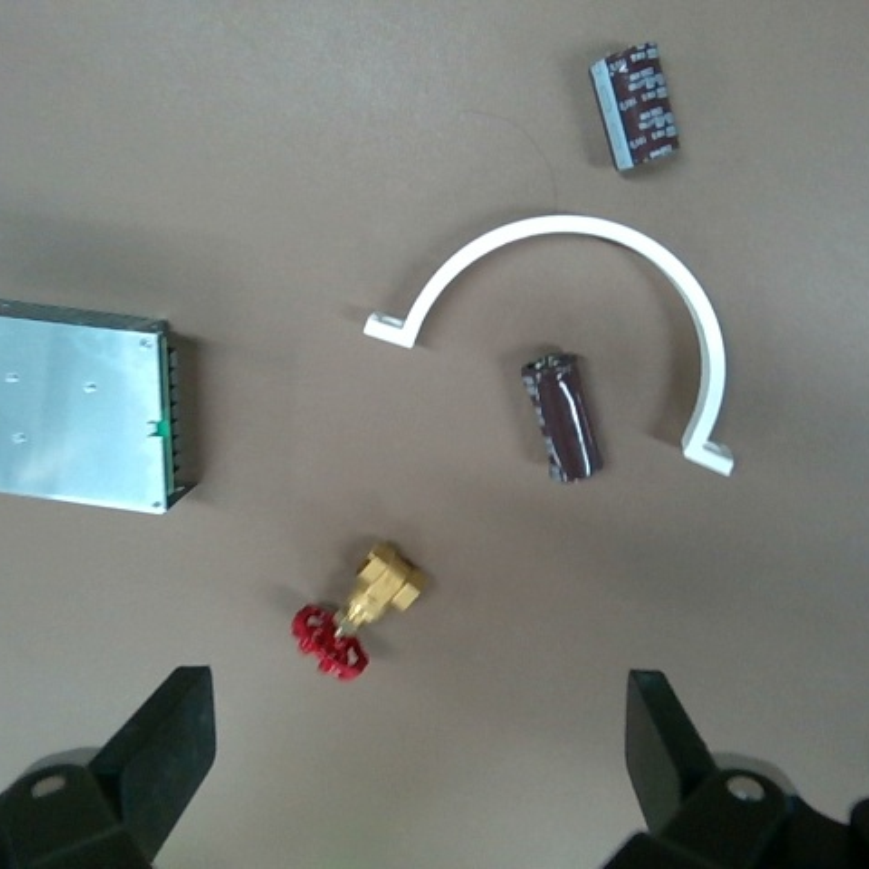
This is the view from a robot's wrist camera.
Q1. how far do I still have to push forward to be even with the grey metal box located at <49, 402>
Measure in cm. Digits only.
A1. 20.2

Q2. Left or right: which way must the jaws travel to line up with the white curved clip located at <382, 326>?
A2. left

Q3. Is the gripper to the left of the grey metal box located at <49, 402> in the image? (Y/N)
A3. N

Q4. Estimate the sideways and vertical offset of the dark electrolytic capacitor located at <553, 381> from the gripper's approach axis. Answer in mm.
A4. 54 right, 76 up

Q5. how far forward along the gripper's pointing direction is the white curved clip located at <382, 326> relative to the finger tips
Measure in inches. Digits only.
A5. 7.5

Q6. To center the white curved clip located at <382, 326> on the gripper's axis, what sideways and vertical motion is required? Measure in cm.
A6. 3.0 left, 10.3 up

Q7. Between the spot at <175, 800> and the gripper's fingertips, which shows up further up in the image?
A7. the gripper's fingertips

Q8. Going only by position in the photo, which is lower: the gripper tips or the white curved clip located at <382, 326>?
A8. the gripper tips

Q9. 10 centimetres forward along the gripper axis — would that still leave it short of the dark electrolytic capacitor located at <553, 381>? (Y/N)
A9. Y

